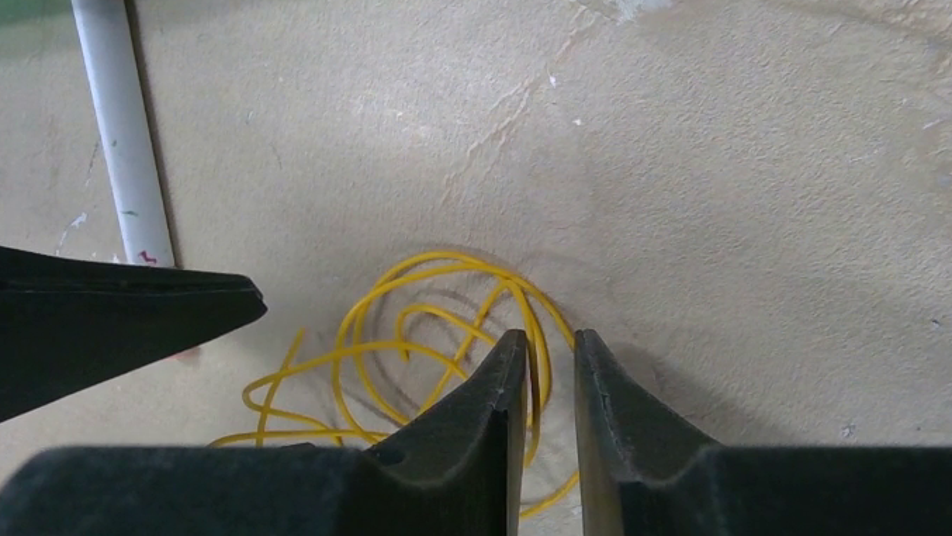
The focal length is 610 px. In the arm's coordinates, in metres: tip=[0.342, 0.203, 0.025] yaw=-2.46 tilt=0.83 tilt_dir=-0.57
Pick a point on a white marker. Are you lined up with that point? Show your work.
White marker: at (99, 4)
Spot straight below the gripper: (568, 329)
Gap right in the image ~ -0.146 m
Gap up in the image ~ 0.094 m
Image right, in the arm's axes = (cos(yaw), sin(yaw)) = (cos(-2.46), sin(-2.46)) = (-0.777, -0.630)
Image up, in the arm's axes = (-sin(yaw), cos(yaw)) = (0.630, -0.777)
Move = gap right * image right + gap up * image up = -0.146 * (-0.777, -0.630) + 0.094 * (0.630, -0.777) = (0.173, 0.019) m
Target = tip + move = (0.342, 0.203) + (0.173, 0.019) = (0.515, 0.222) m
Length of the move = sqrt(0.173**2 + 0.019**2) = 0.174 m
Lined up (within 0.02 m)? 0.174 >= 0.02, so no
